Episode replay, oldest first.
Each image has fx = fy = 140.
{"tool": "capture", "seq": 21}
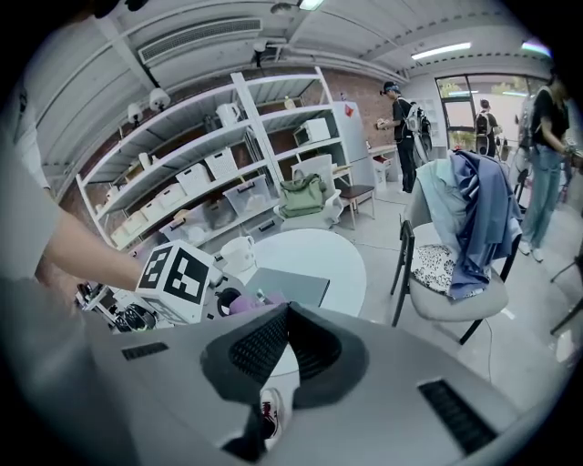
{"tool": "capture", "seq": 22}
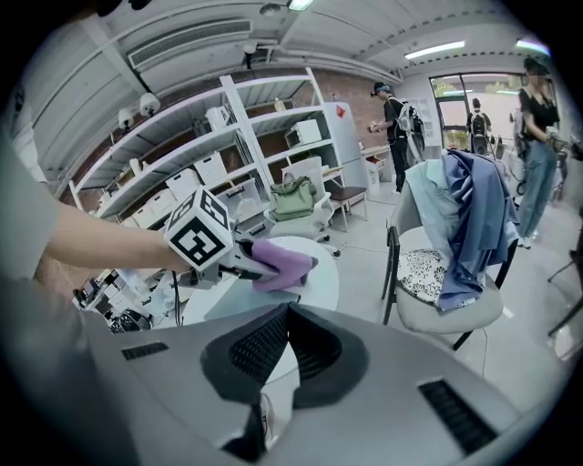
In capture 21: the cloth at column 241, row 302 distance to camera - 200 millimeters
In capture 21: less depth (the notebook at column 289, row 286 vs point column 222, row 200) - the notebook at column 289, row 286
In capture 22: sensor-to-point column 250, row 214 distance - 1374 millimeters
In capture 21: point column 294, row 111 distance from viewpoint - 1151 millimeters
